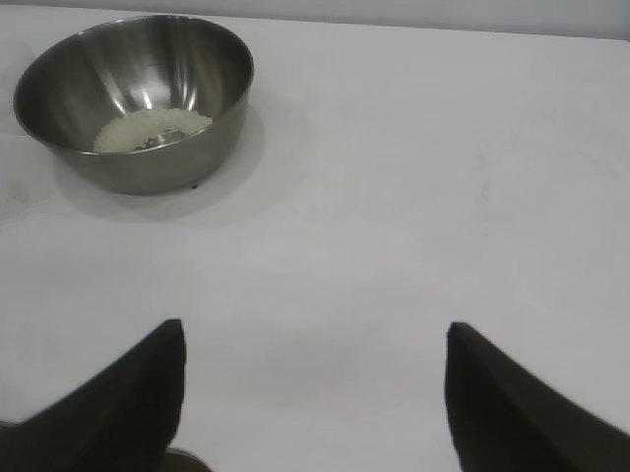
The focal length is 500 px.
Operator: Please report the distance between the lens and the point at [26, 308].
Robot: 0.371 metres.
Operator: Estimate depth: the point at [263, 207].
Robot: 0.436 metres.
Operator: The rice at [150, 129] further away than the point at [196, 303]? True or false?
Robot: True.
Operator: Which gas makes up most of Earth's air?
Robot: Nitrogen
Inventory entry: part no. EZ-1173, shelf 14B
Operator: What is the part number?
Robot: The part number is EZ-1173.
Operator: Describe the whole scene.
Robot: A plain white tabletop fills most of the view, with a round metal bowl near the top left corner. The bowl has a small amount of white, rice-like grains in it. Two dark, blurry gripper fingers reach in from the bottom edge.
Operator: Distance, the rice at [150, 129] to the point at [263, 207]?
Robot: 0.150 metres.
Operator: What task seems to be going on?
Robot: The gripper may be about to handle the metal bowl or the grains in it, though the exact task isn't clear.
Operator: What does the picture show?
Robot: A shiny metal bowl holding some white grains sits on a white surface, with dark gripper fingers at the bottom of the view.
